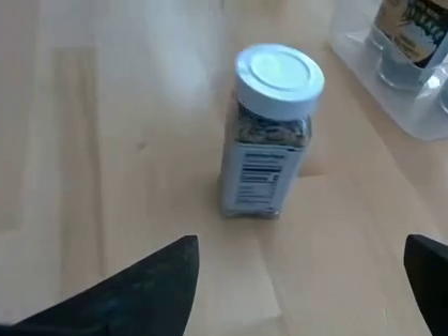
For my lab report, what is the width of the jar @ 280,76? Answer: 4.7 centimeters
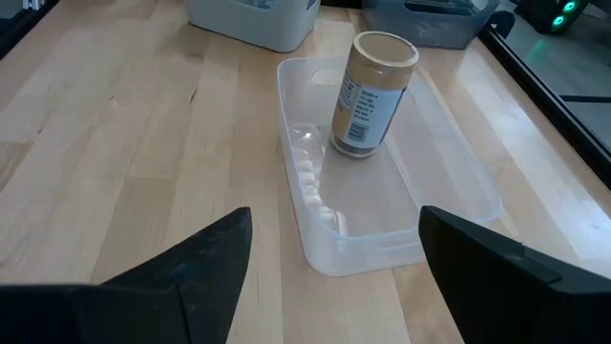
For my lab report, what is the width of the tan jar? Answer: 5.4 centimeters
